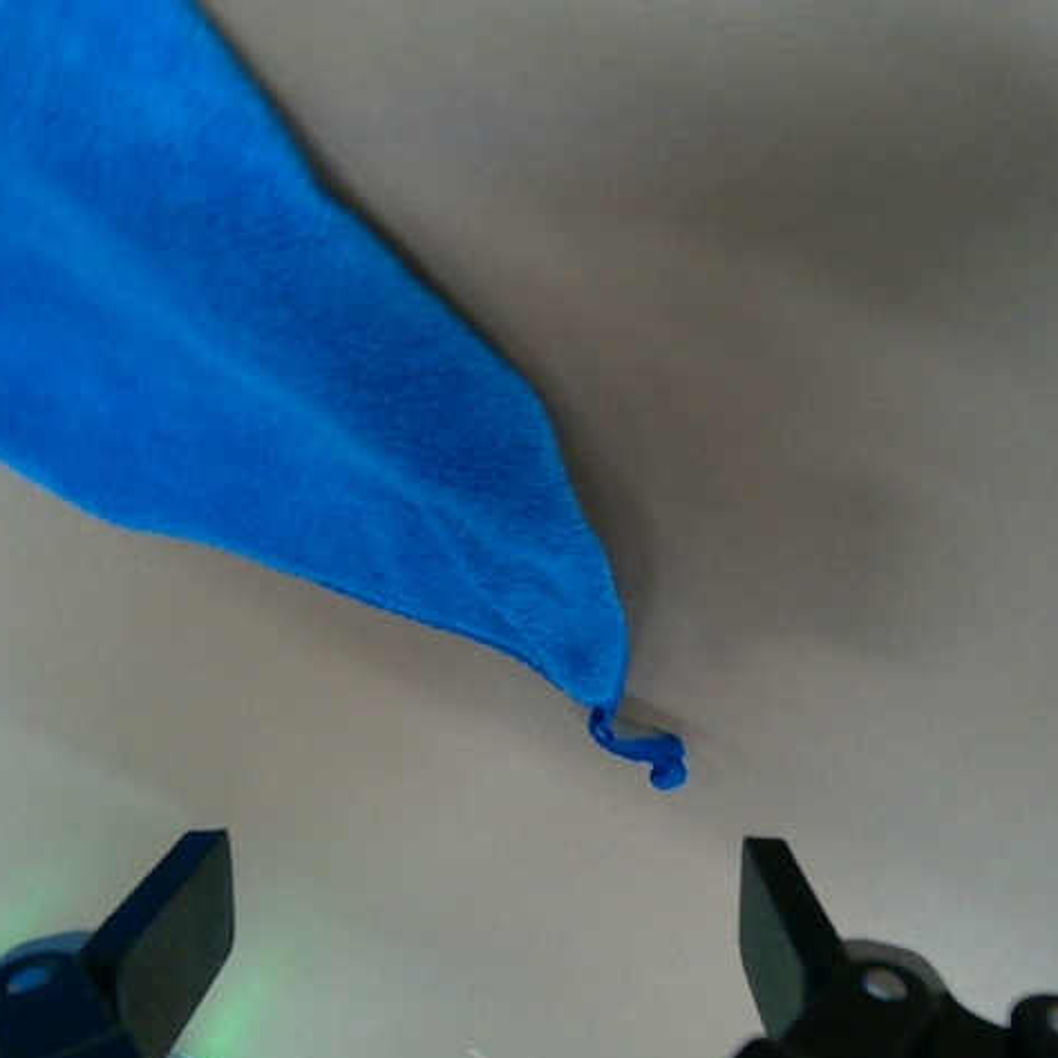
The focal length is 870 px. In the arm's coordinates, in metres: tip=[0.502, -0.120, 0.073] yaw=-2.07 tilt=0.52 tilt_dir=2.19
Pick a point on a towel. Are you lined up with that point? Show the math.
Towel: at (95, 262)
Spot straight below the gripper: (570, 631)
Offset right in the image ≈ -0.114 m
Offset up in the image ≈ 0.085 m
Image right, in the arm's axes = (cos(yaw), sin(yaw)) = (cos(-2.07), sin(-2.07)) = (-0.479, -0.878)
Image up, in the arm's axes = (-sin(yaw), cos(yaw)) = (0.878, -0.479)
Move = offset right · image right + offset up · image up = -0.114 · (-0.479, -0.878) + 0.085 · (0.878, -0.479) = (0.129, 0.059) m
New position = tip + move = (0.502, -0.120) + (0.129, 0.059) = (0.631, -0.061) m
Distance to move = √(0.129² + 0.059²) = 0.142 m
Lined up (within 0.02 m)? 0.142 ≥ 0.02, so no
